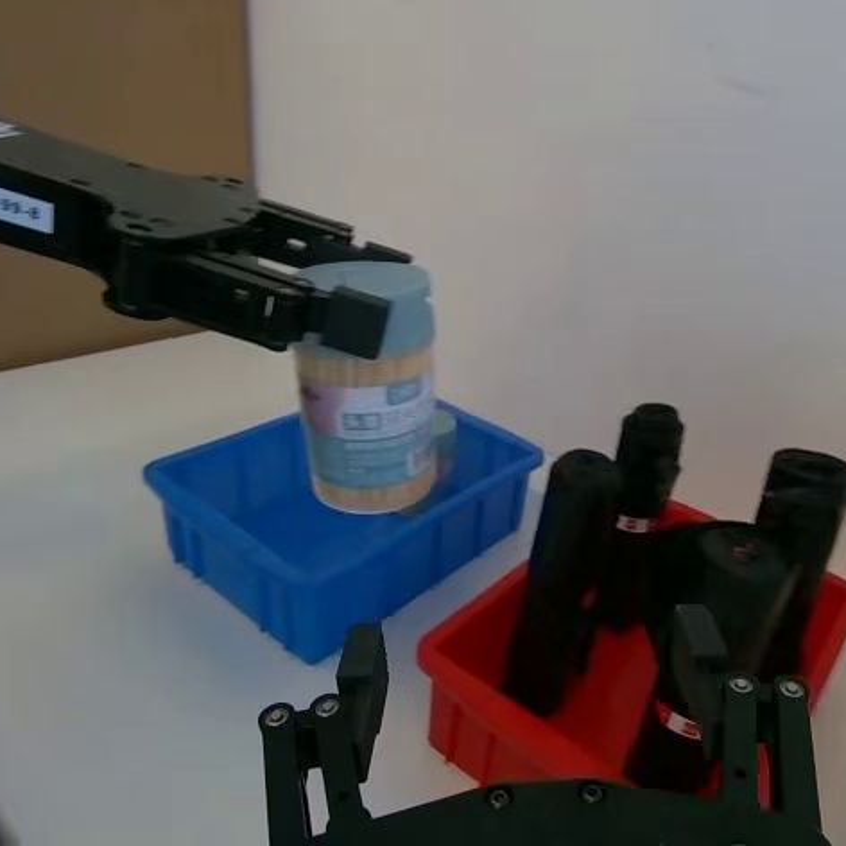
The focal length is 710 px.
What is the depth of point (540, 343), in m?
0.678
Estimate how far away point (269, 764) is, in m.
0.133
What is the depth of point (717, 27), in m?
0.497
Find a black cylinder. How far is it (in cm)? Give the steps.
Pixel: (578, 513)
Endpoints: (529, 575), (589, 588)
Apparent size = sqrt((589 - 529)^2 + (588 - 575)^2) = 61 px
Physical size: about 3.2 cm
Depth = focal length * physical size / apparent size = 710 * 3.2 / 61 = 37.2 cm
